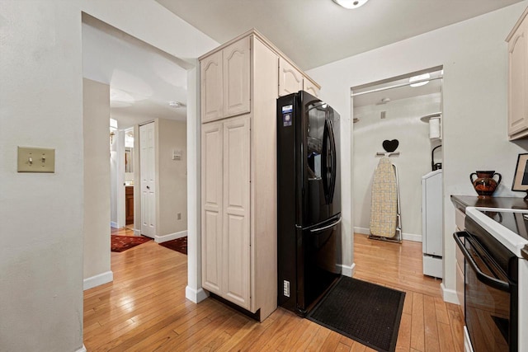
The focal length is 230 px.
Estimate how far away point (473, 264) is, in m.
0.817
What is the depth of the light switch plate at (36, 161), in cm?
125.6
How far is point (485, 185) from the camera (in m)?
1.830
